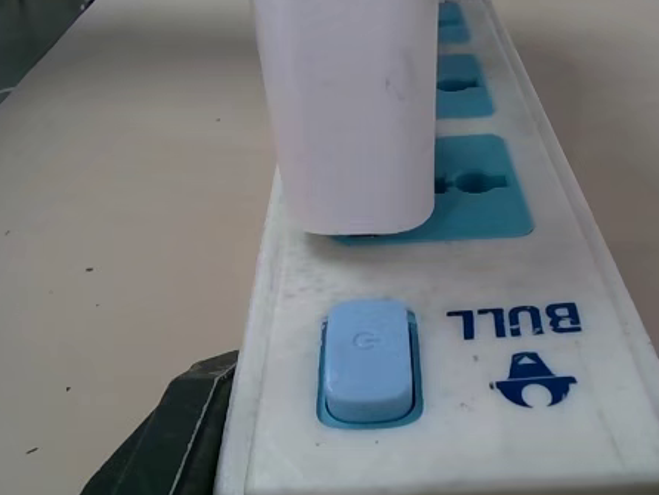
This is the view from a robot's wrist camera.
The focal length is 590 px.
Prompt: Compare the blue socket with the strip: which one is closer to the camera?
Response: strip

Prompt: Estimate, in the real 3D scene, the distance from the blue socket to the switch. Report lengths in inches.
Response: 1.9

Prompt: How wide do my fingers need to spread to hold the switch (inches)?
Response: 0.5

Prompt: Give me the depth of the switch. Report lengths in inches.
Response: 2.8

